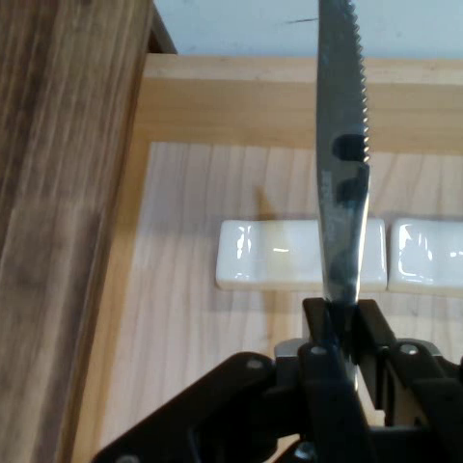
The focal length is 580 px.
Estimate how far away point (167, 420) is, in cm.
11.2
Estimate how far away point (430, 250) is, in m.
0.349
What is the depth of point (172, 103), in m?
0.357
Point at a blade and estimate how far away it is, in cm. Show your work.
Pixel: (341, 164)
Edge pixels: (316, 154), (367, 154)
Span in pixels = 367 - 316 = 51 px
True span: about 1.3 cm
Depth = focal length * true span / span in pixels = 580 * 1.3 / 51 = 14.8 cm
